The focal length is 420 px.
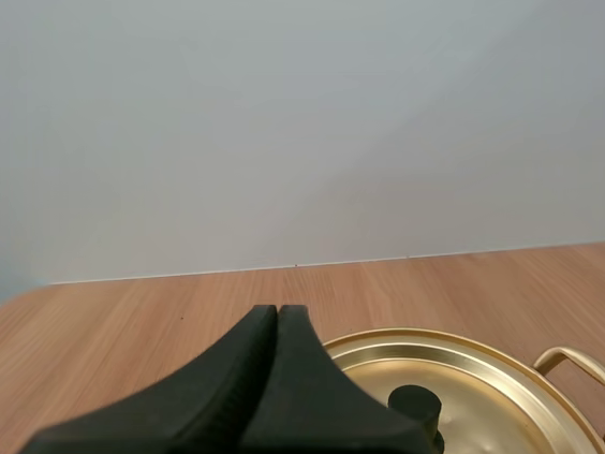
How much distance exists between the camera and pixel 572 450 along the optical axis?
18.3cm

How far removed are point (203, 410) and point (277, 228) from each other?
17.13 inches

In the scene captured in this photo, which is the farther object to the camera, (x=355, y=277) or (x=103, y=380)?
(x=355, y=277)

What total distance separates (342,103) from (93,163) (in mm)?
277

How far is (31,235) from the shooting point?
1.638 feet

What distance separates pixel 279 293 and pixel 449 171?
23.8 cm

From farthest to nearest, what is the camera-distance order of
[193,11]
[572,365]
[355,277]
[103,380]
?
[355,277] > [193,11] > [103,380] > [572,365]

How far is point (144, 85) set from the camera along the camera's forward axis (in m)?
0.43

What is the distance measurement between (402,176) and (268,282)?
0.645 ft

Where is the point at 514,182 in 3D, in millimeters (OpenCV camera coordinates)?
(249, -52, 475)

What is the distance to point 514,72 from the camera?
0.42 metres

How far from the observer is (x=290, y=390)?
70 mm

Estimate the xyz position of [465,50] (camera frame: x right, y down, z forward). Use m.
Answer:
(0.168, -0.182, 0.416)

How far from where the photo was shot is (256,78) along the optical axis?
0.42m

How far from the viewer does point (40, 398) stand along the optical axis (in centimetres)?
34.9

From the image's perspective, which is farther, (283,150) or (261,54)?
(283,150)

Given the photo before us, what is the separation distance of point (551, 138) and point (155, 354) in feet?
1.55

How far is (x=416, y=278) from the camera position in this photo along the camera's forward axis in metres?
0.47

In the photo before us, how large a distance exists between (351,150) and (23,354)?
1.246ft

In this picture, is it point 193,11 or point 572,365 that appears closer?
point 572,365

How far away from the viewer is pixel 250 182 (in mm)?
474

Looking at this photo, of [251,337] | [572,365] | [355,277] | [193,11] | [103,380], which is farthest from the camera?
[355,277]

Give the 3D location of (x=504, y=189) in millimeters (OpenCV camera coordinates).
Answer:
(239, -44, 479)
